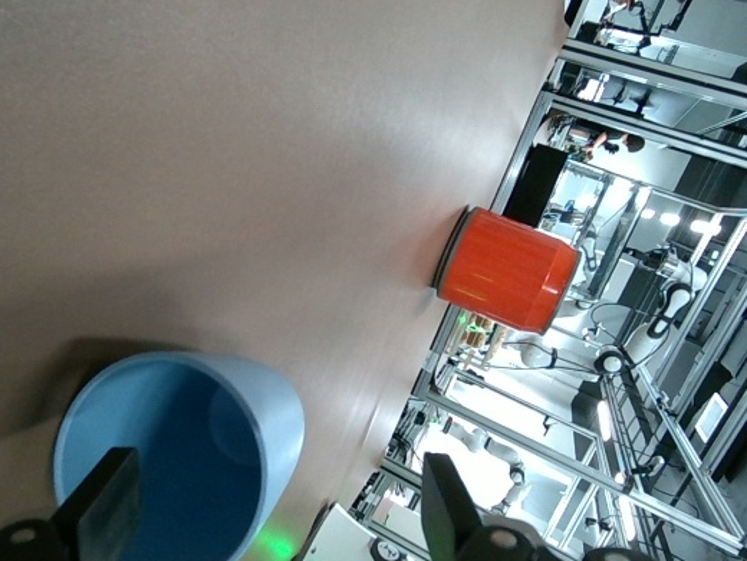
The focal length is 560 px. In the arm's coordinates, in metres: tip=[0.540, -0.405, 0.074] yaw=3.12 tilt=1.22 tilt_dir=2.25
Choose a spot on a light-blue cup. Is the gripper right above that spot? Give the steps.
Light-blue cup: pixel (214, 423)
Spot straight below the gripper: (75, 369)
Gap right in the picture ≈ 0.036 m
Gap up in the picture ≈ -0.096 m
Picture right, in the arm's axes = (cos(yaw), sin(yaw)) = (cos(3.12), sin(3.12)) = (-1.000, 0.022)
Picture up, in the arm's axes = (-sin(yaw), cos(yaw)) = (-0.022, -1.000)
Move = gap right × picture right + gap up × picture up = 0.036 × (-1.000, 0.022) + (-0.096) × (-0.022, -1.000) = (-0.034, 0.097) m
Target = tip + move = (0.540, -0.405) + (-0.034, 0.097) = (0.506, -0.308) m
Distance to move = √((-0.034)² + 0.097²) = 0.103 m
Lined up (within 0.02 m)? 0.103 ≥ 0.02, so no
